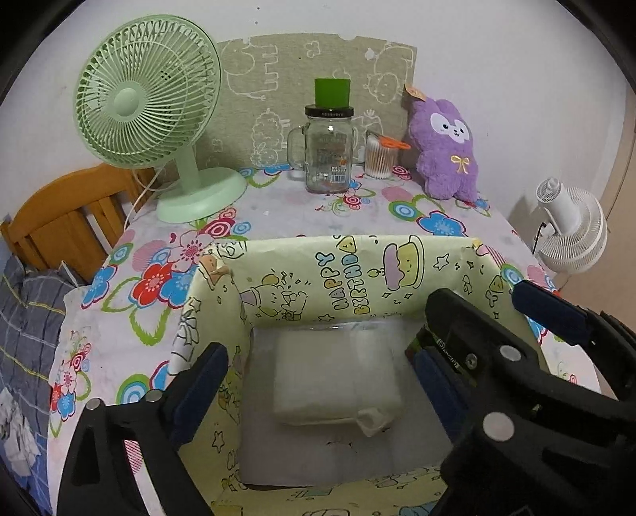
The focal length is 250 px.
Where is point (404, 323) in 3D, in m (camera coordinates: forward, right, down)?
(0.200, 0.072, 0.040)

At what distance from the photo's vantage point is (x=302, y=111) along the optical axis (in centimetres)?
38.8

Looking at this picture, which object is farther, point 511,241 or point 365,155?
point 365,155

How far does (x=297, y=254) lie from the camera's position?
14.6 cm

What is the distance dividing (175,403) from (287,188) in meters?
0.380

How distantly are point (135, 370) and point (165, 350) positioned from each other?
0.135 feet

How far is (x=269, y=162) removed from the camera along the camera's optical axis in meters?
0.459

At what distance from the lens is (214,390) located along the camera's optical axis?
0.303ft

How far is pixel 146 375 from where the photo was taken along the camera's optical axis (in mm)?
173

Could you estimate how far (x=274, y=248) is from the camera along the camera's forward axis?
14.3 cm

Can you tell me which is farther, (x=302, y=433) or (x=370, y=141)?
(x=370, y=141)

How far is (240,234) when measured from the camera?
12.07 inches

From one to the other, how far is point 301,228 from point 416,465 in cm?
29.1

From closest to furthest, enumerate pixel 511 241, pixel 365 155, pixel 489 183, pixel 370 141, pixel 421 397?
pixel 421 397 → pixel 511 241 → pixel 370 141 → pixel 365 155 → pixel 489 183

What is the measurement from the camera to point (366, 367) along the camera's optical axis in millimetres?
156

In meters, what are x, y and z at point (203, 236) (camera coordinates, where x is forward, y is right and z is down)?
(0.303, -0.159, -0.056)

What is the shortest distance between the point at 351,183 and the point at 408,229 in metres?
0.148

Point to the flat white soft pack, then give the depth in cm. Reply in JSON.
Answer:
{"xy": [338, 376], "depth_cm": 15.1}
